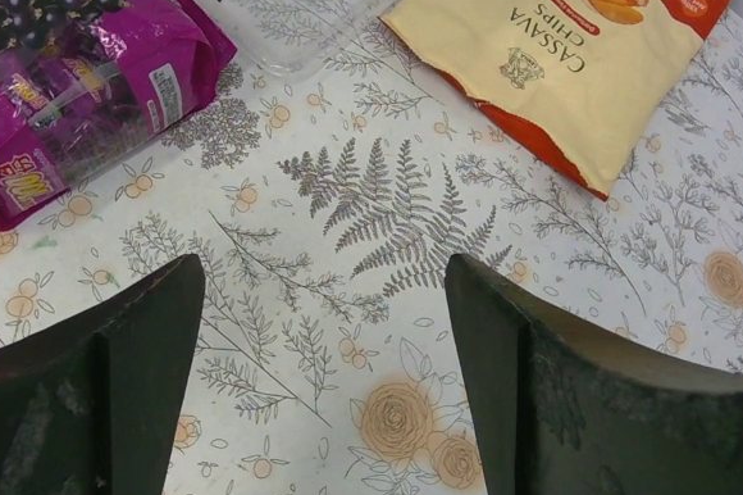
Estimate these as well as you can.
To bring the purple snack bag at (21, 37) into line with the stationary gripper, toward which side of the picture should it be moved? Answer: Right.
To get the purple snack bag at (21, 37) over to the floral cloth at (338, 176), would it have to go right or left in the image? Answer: Right.
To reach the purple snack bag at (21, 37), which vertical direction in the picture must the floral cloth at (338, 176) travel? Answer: Up.
